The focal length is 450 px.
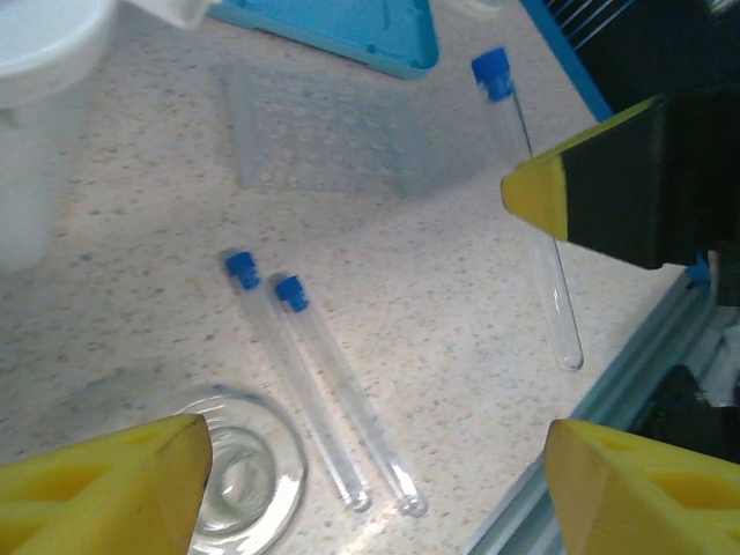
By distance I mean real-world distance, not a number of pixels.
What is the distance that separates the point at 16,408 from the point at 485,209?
13.63 inches

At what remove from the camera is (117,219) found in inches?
9.57

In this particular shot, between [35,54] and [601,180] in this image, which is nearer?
[35,54]

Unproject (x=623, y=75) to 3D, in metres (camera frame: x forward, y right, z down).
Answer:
(0.586, 0.334, -0.265)

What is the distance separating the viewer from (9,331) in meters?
0.203

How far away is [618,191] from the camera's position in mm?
163

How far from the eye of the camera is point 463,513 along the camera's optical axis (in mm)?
283

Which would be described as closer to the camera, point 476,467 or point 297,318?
point 297,318

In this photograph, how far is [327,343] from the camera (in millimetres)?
278

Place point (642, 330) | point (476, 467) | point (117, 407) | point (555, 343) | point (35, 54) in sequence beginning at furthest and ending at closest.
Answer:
point (642, 330) > point (555, 343) > point (476, 467) > point (117, 407) > point (35, 54)

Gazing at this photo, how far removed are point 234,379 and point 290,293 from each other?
58 mm

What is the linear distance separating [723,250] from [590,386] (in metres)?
0.273

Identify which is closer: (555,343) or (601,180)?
(601,180)

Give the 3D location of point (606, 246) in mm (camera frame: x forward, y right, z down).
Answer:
(173, 91, -12)

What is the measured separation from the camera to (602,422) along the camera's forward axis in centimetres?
37.5

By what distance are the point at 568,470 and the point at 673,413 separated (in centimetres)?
39.1

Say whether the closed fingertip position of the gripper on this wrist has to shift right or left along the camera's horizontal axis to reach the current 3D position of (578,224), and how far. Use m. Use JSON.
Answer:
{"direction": "right", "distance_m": 0.081}

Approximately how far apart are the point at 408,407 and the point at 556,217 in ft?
0.534

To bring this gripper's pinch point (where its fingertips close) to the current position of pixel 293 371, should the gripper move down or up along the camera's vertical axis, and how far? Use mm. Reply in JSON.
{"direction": "down", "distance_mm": 21}

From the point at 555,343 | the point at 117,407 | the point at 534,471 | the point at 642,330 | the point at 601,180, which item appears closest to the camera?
the point at 601,180

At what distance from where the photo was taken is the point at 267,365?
0.256m

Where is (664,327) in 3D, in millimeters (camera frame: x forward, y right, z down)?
(473, 312, 54)

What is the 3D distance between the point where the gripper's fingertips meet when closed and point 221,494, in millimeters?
98

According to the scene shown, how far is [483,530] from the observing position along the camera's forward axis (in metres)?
0.286

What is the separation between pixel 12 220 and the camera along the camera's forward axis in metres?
0.157

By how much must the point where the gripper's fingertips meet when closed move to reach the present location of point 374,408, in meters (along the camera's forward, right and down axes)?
(0.186, 0.001, 0.047)

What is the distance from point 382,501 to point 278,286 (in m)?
0.140
